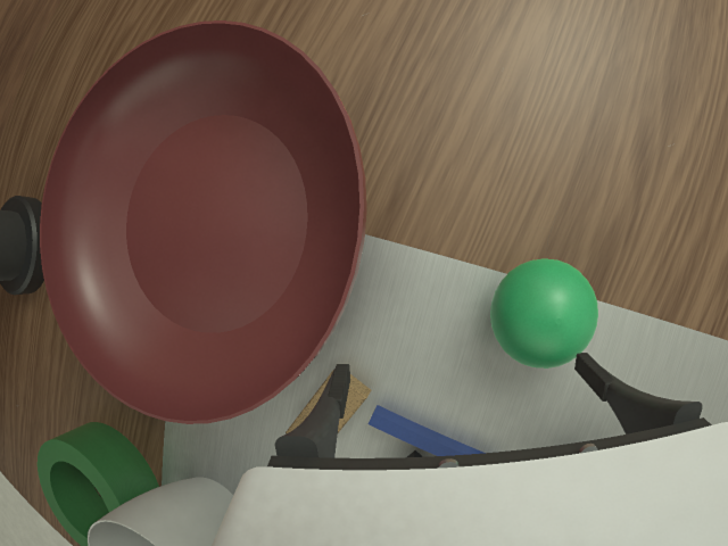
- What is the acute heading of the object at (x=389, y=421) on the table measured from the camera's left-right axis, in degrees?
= 25
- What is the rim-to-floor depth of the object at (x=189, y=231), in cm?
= 5.0
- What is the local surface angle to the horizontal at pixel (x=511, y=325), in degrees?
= 48
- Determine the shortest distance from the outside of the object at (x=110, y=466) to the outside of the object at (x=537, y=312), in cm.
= 28.3
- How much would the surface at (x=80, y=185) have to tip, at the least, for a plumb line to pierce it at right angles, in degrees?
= 54
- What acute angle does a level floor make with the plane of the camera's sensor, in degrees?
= 11
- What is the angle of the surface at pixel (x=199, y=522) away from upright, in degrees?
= 7
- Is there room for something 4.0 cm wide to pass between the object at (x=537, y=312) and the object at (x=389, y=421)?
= yes
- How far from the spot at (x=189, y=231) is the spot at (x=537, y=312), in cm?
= 21.5
